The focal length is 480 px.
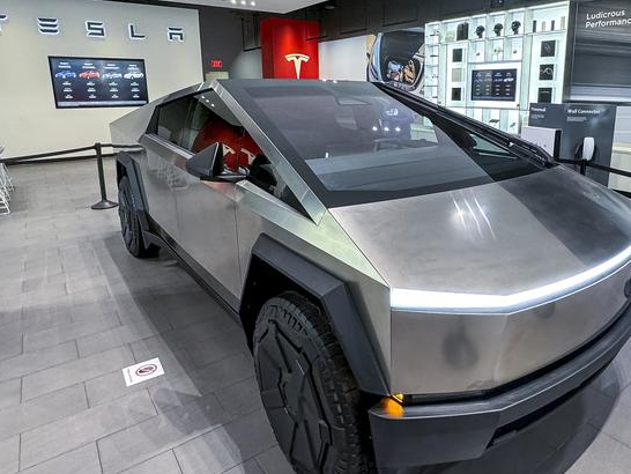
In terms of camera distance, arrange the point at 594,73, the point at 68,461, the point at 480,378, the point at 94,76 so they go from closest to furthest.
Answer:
the point at 480,378 < the point at 68,461 < the point at 594,73 < the point at 94,76

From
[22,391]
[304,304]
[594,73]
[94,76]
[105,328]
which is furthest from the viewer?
[94,76]

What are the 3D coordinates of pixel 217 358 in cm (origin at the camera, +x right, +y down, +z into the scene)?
(-46, 57, 224)

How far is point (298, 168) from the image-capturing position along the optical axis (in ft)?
4.79

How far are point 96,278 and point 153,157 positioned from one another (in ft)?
3.77

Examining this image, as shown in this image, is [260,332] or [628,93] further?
[628,93]

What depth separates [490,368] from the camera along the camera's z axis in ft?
3.52

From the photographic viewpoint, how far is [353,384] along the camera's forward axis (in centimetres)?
120

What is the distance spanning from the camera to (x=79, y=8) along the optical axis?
9.24 metres

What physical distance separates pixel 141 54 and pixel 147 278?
8320 mm

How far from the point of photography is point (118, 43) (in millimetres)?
9763

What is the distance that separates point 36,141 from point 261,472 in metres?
9.71

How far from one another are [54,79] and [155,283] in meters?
8.00

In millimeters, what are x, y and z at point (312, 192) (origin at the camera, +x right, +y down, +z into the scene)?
(-8, -127, 1362)

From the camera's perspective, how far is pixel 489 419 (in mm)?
1068

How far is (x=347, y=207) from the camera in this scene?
1.31 m

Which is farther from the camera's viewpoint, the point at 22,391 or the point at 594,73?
the point at 594,73

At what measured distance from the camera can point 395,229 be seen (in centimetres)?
123

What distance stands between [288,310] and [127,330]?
1.55 m

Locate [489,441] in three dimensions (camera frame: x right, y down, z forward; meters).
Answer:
(0.41, 0.48, 1.11)

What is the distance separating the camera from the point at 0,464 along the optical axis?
162 cm

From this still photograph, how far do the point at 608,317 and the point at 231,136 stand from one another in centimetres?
144

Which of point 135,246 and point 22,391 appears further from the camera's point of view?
point 135,246
